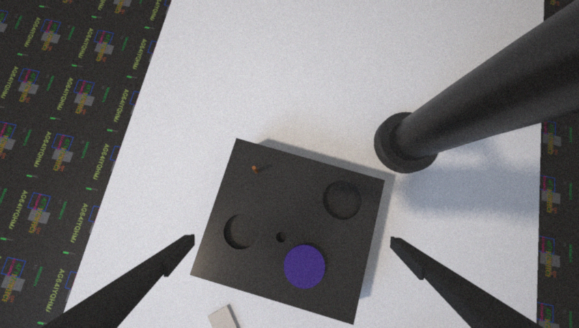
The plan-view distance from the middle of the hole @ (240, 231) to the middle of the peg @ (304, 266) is 3.2 inches.
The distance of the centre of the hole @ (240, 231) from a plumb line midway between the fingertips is 2.2 inches.
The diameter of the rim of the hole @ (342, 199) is 1.8 inches.
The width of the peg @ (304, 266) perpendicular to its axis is 1.8 inches.
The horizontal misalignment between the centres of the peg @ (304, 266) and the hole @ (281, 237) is 1.6 inches.
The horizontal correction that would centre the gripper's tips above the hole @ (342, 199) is 2.8 inches.
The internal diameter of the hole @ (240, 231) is 1.6 inches.
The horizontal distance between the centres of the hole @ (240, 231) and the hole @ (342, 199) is 4.9 inches.
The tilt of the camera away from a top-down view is 11 deg.
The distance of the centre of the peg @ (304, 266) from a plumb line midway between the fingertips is 1.9 inches.
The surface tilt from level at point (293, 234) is 0 deg.
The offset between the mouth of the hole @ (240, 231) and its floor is 0.4 inches.
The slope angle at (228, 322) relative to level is 0 deg.
